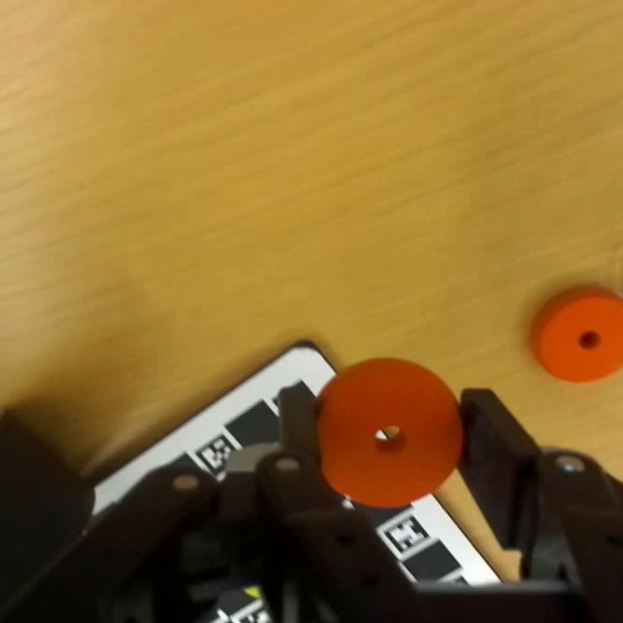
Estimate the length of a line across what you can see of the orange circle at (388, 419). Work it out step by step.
Real span ≈ 3.7 cm
Edges: (381, 357), (399, 507)
Span in the image = √((399 - 381)² + (507 - 357)²) = 151 px
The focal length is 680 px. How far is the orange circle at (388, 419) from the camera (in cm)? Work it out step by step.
Distance from the camera = focal length × real span / span in the image = 680 × 3.7 / 151 = 16.7 cm
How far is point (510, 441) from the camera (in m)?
0.138
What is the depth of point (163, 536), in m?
0.104
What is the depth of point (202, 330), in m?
0.273
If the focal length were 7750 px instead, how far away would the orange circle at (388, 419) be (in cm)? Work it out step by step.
Distance from the camera = focal length × real span / span in the image = 7750 × 3.7 / 151 = 189.9 cm
